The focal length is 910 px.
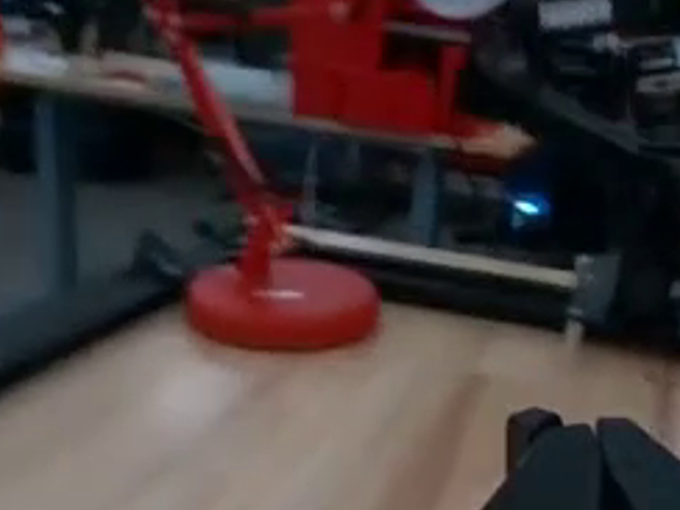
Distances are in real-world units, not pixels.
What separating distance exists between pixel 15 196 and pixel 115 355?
11.945ft

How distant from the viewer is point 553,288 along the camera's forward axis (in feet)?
2.632

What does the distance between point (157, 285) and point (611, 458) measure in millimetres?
684

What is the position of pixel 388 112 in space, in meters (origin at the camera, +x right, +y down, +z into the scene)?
(0.131, -0.353, 2.299)

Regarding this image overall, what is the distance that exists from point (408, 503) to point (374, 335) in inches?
9.65

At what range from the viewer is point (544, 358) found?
69.3cm

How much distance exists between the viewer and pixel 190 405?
581 millimetres

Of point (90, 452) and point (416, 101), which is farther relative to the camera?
point (416, 101)

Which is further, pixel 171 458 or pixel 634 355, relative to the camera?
pixel 634 355

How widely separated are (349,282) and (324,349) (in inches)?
3.09

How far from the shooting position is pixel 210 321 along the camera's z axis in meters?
0.678

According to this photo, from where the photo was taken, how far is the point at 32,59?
2.882m

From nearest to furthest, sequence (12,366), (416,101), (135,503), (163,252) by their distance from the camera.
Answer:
(135,503)
(12,366)
(163,252)
(416,101)

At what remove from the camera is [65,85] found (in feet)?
8.177

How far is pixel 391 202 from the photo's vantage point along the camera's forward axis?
11.922 ft

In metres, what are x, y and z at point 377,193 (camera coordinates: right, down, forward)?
(0.164, -0.240, 3.633)

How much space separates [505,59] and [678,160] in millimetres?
194

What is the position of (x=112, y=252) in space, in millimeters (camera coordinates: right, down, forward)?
(-760, -3, 3348)

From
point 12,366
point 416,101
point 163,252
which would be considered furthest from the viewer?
point 416,101

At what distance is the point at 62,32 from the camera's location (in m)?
3.118

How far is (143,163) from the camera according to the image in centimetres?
424.6

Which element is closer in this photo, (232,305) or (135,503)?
(135,503)

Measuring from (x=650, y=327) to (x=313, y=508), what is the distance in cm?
36.6
